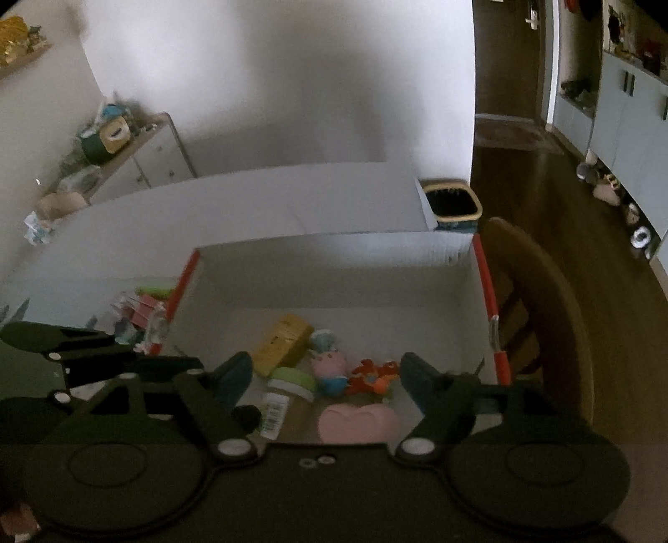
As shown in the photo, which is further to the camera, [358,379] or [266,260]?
[266,260]

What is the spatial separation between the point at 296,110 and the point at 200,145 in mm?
442

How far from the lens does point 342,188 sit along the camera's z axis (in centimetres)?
49.2

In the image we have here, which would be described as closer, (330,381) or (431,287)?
(330,381)

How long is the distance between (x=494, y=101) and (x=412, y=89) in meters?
1.442

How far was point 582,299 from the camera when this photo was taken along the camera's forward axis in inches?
38.41

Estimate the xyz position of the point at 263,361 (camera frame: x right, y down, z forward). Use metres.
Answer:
(-0.057, 0.065, 0.290)

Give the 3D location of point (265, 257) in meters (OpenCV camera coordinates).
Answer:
(-0.058, -0.035, 0.307)

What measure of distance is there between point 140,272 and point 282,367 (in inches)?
13.84

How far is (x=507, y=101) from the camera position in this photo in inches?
67.55

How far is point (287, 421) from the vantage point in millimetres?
243

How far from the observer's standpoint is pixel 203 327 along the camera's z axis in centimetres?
30.3

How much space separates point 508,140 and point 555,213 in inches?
29.30

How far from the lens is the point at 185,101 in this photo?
38.71 inches

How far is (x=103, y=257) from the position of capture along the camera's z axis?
1.739ft

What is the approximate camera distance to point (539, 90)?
1.559 metres

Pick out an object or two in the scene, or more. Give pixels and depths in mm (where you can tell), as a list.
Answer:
- yellow block (283, 344): 297 mm
- wooden chair (542, 313)
- waste basket (452, 204): 1096 mm
- orange-red toy (371, 376): 264 mm
- green lid (294, 378): 261 mm
- pink heart-shaped case (358, 421): 230 mm

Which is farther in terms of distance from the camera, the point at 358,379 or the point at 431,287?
the point at 431,287
